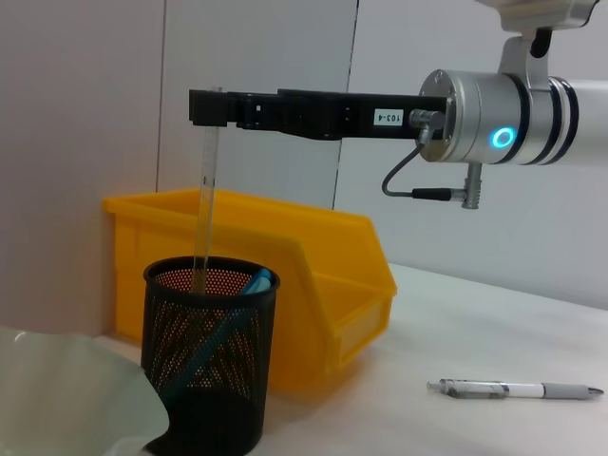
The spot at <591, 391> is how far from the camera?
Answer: 474 mm
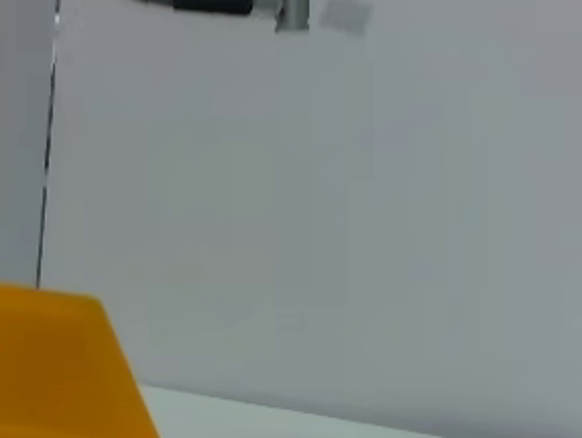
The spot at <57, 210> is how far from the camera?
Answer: 857 mm
